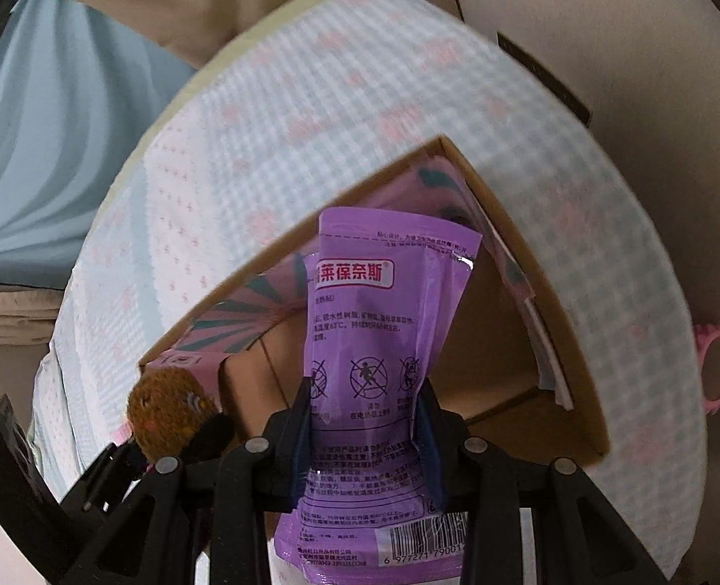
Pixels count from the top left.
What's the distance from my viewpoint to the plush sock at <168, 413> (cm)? About 13.9 centimetres.
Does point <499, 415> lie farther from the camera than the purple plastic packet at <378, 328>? Yes.
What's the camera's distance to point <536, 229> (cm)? About 19.7 centimetres.
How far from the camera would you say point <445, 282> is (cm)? About 11.1 centimetres.
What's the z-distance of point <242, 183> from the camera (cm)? About 32.5 centimetres.
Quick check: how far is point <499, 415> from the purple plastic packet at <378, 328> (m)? About 0.147 metres.
